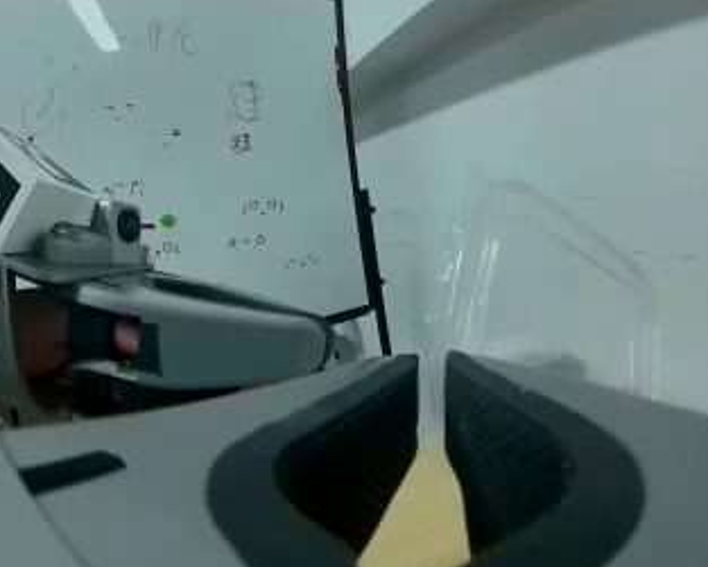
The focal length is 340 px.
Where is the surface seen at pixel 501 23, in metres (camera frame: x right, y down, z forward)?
(0.272, -0.499, 0.487)

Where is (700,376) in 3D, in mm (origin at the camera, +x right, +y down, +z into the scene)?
(490, 178, 357)

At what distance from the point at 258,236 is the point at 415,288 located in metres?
0.488

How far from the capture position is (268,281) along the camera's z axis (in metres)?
0.823

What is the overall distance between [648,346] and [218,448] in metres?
0.608

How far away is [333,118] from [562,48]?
1.863 ft

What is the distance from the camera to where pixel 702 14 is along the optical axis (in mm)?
193

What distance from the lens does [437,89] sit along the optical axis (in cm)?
71.6

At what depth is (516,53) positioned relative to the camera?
48.3cm

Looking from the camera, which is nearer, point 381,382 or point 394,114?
point 381,382

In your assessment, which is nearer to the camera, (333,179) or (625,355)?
(625,355)

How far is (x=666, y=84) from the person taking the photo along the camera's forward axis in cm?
28.0

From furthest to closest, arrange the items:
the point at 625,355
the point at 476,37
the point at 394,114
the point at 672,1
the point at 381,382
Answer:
the point at 394,114 > the point at 476,37 > the point at 625,355 > the point at 672,1 > the point at 381,382

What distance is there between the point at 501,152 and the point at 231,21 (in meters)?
0.711

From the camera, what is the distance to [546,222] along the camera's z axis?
1.796 ft

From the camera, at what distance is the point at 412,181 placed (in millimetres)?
913

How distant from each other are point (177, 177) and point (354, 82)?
0.546 m

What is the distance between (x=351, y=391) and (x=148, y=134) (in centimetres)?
80.0

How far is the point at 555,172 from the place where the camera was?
500 millimetres

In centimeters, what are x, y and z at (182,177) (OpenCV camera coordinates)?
(-38.4, -21.2, 70.9)

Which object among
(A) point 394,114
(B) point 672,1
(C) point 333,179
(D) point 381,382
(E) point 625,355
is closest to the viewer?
(D) point 381,382

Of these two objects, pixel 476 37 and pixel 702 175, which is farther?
pixel 476 37

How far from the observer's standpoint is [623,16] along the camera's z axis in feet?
0.946
